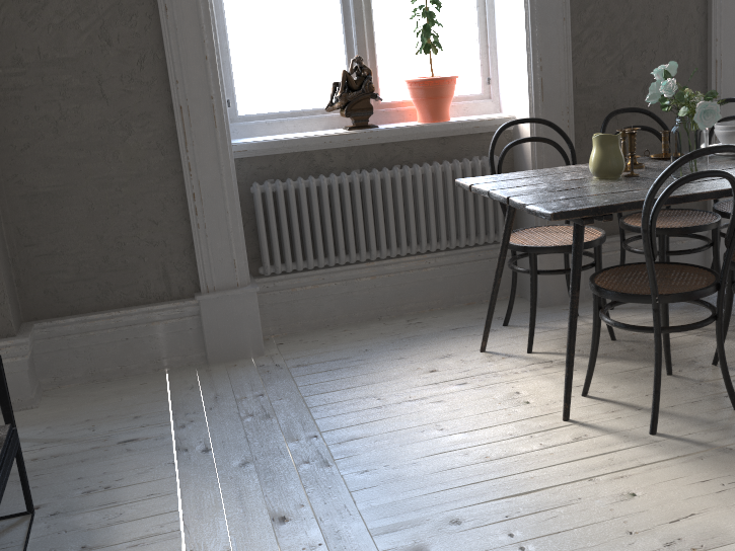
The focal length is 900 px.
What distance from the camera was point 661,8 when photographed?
162 inches

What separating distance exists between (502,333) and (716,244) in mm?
1012

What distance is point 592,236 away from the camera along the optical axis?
366cm

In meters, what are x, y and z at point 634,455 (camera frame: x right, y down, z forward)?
(0.82, 0.55, 2.68)

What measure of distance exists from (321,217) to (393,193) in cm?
35

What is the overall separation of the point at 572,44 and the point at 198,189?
1798mm

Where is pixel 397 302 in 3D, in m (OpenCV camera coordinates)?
(0.15, 0.13, 4.35)

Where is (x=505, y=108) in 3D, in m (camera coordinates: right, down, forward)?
(0.67, -0.82, 4.36)

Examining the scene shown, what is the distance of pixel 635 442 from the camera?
9.07ft

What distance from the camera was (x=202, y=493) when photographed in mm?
2772

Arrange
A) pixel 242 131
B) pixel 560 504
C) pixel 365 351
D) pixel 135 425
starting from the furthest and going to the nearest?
1. pixel 242 131
2. pixel 365 351
3. pixel 135 425
4. pixel 560 504

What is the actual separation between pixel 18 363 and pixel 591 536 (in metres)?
2.34

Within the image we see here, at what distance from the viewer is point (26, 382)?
3.62m

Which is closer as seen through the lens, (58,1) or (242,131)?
(58,1)

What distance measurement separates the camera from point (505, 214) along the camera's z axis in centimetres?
388

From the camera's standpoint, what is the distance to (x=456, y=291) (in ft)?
14.5

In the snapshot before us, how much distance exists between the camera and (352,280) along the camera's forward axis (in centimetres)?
425

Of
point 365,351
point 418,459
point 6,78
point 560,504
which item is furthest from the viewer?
point 365,351

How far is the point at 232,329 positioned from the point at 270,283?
0.33m

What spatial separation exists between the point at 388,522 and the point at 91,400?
1651 millimetres

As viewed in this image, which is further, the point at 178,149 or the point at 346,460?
the point at 178,149

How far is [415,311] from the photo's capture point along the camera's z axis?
437cm

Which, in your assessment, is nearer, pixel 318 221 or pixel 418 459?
pixel 418 459
